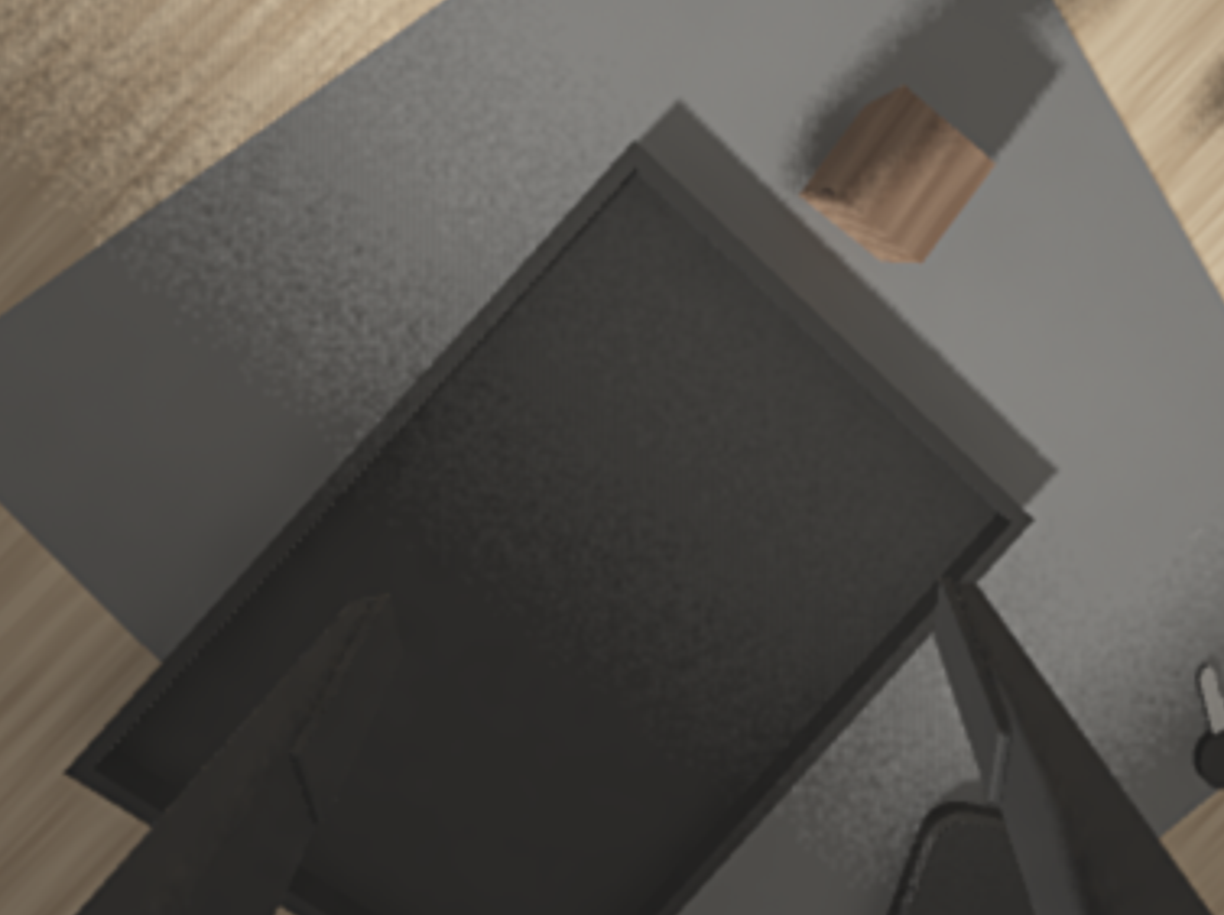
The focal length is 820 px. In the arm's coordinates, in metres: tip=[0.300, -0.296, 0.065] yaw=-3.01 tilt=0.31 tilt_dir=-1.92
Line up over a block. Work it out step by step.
Block: at (897, 176)
Spot straight below the gripper: (641, 470)
Error right in the picture ~ 0.059 m
Error up in the picture ~ 0.069 m
Picture right, in the arm's axes = (cos(yaw), sin(yaw)) = (cos(-3.01), sin(-3.01)) = (-0.991, -0.131)
Picture up, in the arm's axes = (-sin(yaw), cos(yaw)) = (0.131, -0.991)
Move = error right * picture right + error up * picture up = 0.059 * (-0.991, -0.131) + 0.069 * (0.131, -0.991) = (-0.049, -0.076) m
Target = tip + move = (0.300, -0.296) + (-0.049, -0.076) = (0.251, -0.372) m
Distance to move = sqrt((-0.049)**2 + (-0.076)**2) = 0.090 m
Lined up already (within 0.02 m)? 0.090 >= 0.02, so no
